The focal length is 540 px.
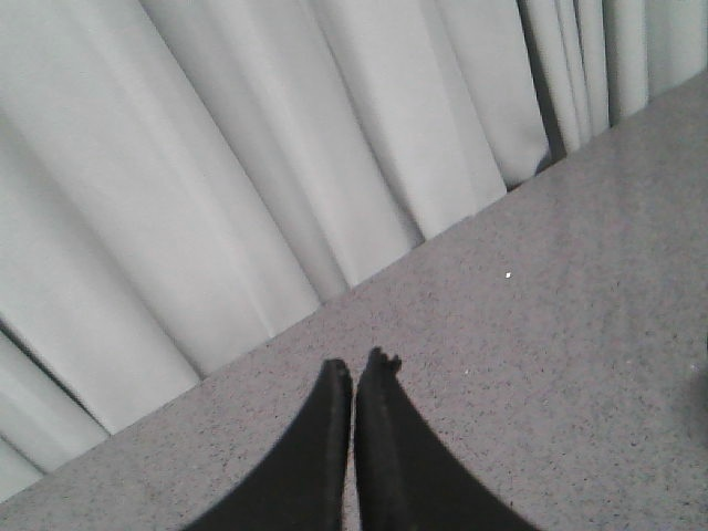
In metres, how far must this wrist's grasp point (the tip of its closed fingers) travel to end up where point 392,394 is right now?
0.023

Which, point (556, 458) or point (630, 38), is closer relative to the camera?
point (556, 458)

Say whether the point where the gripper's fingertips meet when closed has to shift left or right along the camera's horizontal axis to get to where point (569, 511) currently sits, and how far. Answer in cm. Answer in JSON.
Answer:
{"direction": "right", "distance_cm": 14.7}

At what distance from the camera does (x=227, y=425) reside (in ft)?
1.772

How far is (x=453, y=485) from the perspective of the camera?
71 millimetres

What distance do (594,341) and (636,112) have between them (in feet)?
1.410

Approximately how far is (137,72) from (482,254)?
399 millimetres

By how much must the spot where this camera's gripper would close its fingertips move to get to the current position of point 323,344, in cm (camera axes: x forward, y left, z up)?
(47.4, 3.4, -7.7)

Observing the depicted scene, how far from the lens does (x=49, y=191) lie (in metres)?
0.493

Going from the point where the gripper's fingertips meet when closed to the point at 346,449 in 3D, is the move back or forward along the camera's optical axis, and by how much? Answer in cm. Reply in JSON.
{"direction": "back", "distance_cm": 3.1}

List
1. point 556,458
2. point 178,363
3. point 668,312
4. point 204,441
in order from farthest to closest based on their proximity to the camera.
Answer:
point 178,363 > point 204,441 > point 668,312 > point 556,458

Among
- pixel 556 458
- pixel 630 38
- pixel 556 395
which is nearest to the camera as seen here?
pixel 556 458

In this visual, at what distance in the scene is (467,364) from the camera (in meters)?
0.507

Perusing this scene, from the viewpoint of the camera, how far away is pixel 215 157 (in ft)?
1.687

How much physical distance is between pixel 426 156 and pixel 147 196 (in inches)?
12.11

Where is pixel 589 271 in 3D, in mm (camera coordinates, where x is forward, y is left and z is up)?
(554, -236, -29)

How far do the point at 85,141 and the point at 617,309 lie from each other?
50.7 cm

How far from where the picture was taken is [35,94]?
466 millimetres

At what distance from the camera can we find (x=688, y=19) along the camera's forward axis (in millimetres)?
758

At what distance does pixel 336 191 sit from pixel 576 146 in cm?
37.3

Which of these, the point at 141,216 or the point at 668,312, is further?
the point at 141,216

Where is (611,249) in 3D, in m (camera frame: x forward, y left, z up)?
(0.569, -0.266, -0.006)

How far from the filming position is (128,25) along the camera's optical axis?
448 millimetres

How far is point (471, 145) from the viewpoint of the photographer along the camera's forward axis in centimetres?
64.9

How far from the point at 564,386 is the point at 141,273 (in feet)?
1.378

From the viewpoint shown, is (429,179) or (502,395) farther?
(429,179)

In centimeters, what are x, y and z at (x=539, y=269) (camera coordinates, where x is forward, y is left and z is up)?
(57.8, -19.5, -2.8)
